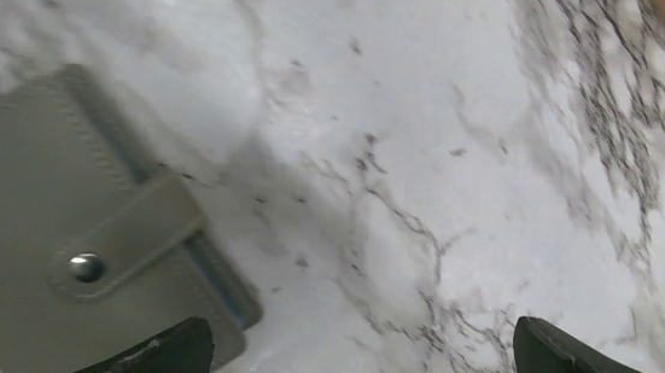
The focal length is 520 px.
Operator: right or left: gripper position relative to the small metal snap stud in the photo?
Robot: right
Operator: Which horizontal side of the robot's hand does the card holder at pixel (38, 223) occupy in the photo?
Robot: left
